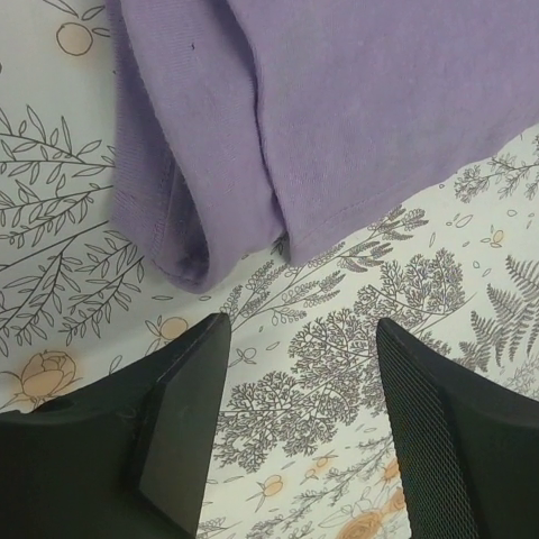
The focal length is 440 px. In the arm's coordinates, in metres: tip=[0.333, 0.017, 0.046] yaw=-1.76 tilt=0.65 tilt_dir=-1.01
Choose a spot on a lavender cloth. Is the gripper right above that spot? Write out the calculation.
Lavender cloth: at (273, 117)
Where the gripper would land: (258, 285)
Gap right in the image ≈ 0.000 m
Gap up in the image ≈ 0.065 m
Image right, in the arm's axes = (cos(yaw), sin(yaw)) = (cos(-1.76), sin(-1.76)) = (-0.188, -0.982)
Image up, in the arm's axes = (-sin(yaw), cos(yaw)) = (0.982, -0.188)
Move = gap right · image right + gap up · image up = 0.000 · (-0.188, -0.982) + 0.065 · (0.982, -0.188) = (0.064, -0.012) m
New position = tip + move = (0.333, 0.017) + (0.064, -0.012) = (0.397, 0.005) m
Distance to move = √(0.064² + (-0.012)²) = 0.065 m
Lined up (within 0.02 m)? 0.065 ≥ 0.02, so no
